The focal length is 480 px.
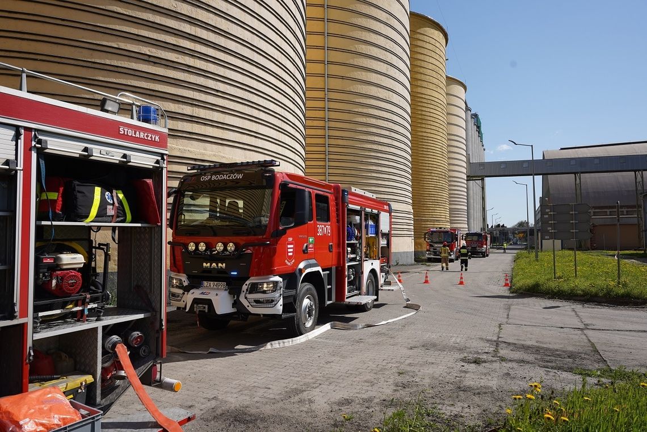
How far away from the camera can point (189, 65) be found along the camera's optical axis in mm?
14094

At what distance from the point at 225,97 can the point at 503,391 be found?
12331 mm

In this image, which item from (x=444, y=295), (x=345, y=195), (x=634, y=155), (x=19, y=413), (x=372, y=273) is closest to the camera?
(x=19, y=413)

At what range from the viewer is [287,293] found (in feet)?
27.6

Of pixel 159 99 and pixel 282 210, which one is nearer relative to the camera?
pixel 282 210

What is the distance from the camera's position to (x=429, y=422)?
4.80 metres

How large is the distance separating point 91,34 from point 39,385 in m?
10.6

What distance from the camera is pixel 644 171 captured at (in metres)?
67.6

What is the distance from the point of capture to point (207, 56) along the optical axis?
1462cm

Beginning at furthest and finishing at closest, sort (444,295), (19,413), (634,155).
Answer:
1. (634,155)
2. (444,295)
3. (19,413)

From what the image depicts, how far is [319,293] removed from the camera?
9914 mm

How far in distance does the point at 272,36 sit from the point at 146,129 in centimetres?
1318

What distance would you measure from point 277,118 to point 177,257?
10.2 metres

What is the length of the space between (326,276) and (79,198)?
20.4 ft

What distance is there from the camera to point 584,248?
2510 inches

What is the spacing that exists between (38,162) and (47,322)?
1470 millimetres

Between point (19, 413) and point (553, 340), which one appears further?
point (553, 340)

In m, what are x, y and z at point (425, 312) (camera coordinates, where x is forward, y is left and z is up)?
(12.20, -2.60, -2.45)

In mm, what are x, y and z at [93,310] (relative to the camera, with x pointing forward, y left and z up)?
(4973, 2385, -976)

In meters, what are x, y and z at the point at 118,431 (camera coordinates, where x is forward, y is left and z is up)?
(4.44, 1.90, -2.00)

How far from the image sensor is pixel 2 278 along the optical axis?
3.89 metres

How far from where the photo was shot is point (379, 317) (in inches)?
452
